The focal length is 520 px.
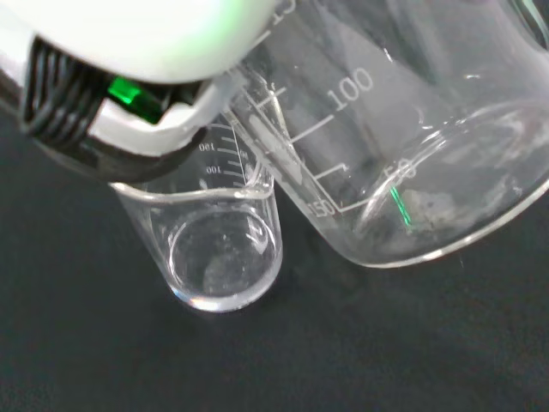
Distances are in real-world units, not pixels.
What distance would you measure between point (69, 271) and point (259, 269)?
0.107 m

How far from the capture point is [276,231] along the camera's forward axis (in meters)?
0.295

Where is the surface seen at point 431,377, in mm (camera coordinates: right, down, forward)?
(71, 78, 242)

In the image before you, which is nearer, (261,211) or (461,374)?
(461,374)

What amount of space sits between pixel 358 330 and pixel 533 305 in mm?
86

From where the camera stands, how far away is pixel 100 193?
32.4 centimetres

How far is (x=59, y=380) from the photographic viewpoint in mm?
257

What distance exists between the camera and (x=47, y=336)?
0.890 feet

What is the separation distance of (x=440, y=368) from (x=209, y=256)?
13.0 centimetres

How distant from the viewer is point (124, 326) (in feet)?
0.888

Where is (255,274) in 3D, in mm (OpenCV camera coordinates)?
(-12, 36, 280)

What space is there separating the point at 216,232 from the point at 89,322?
8.1 cm

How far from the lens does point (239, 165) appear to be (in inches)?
12.52

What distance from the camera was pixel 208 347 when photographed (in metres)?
0.260

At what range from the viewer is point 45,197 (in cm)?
32.6

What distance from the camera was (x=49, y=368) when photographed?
0.857 feet

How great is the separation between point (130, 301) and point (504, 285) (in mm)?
193

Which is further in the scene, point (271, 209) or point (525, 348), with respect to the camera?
point (271, 209)

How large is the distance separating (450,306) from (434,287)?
0.013 m

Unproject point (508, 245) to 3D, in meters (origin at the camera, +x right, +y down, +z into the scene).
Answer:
(0.122, 0.021, 0.279)

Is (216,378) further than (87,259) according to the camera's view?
No
